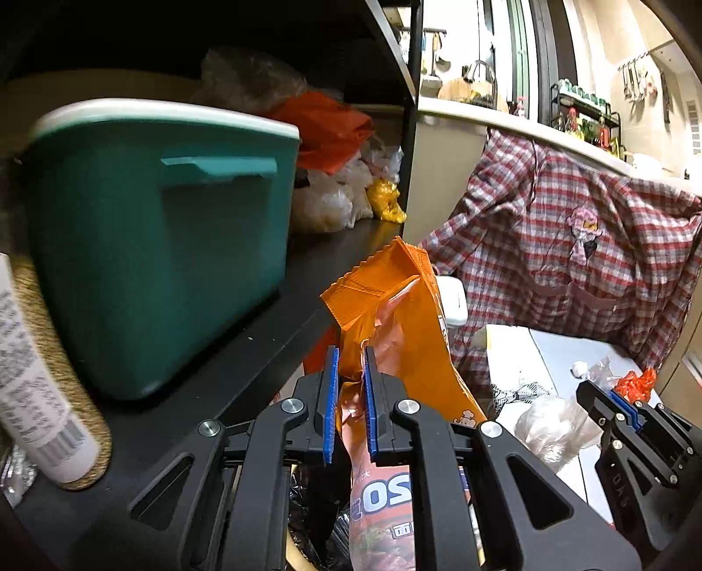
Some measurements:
Relative to the camera, the spot at pixel (177,117) sits at a depth of 3 inches.
Relative to the camera, the spot at pixel (468,374) sits at a depth of 29 inches.
Relative to the camera, the spot at pixel (194,289) sits at a depth of 6 inches.
Relative to the camera, the spot at pixel (401,423) sits at a depth of 3 inches.
